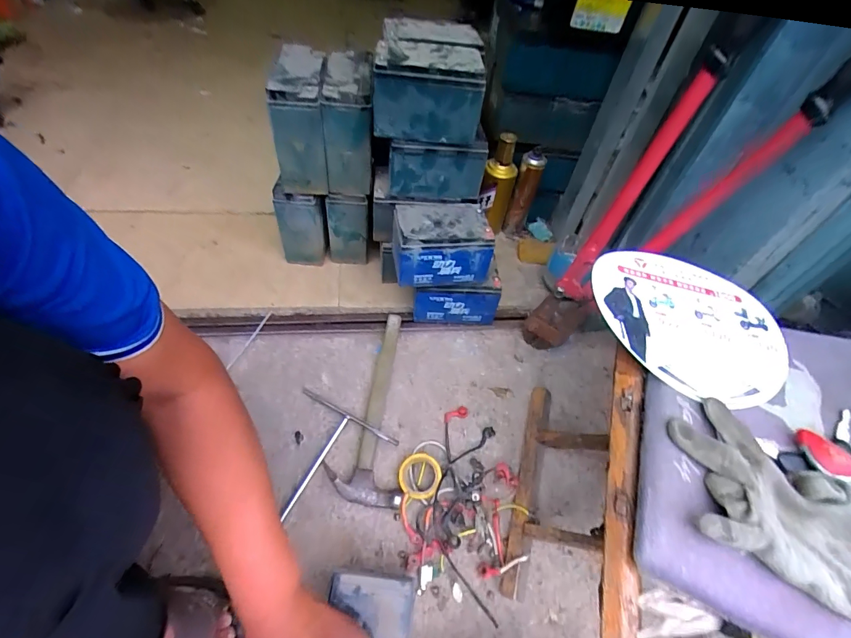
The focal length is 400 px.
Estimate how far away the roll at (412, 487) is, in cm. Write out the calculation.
Endpoints: (420, 452), (420, 499)
Physical size ~ 7.2 cm
Apparent size = 499 - 452 = 47 px
Depth = focal length * physical size / apparent size = 400 * 7.2 / 47 = 61.3 cm
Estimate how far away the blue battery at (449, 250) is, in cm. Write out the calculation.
Endpoints: (392, 245), (494, 245)
Physical size ~ 17.3 cm
Apparent size = 494 - 392 = 102 px
Depth = focal length * physical size / apparent size = 400 * 17.3 / 102 = 67.8 cm
